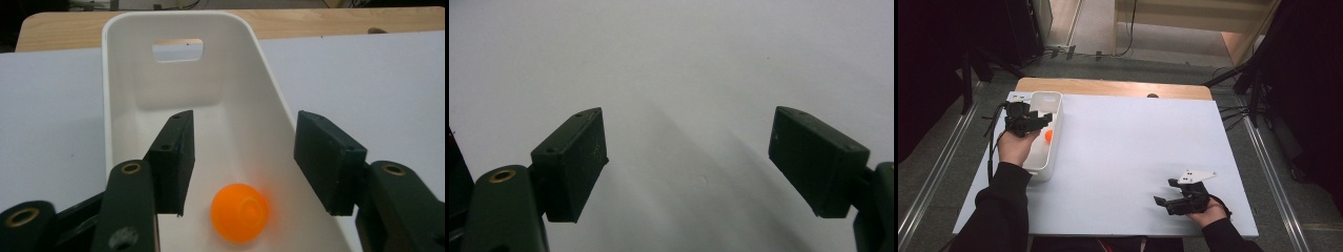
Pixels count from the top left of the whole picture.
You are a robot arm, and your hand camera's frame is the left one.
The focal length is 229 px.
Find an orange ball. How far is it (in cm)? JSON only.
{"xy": [239, 213], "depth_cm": 17.1}
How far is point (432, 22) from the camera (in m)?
0.474
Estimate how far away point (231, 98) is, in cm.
22.0
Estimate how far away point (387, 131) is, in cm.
26.3
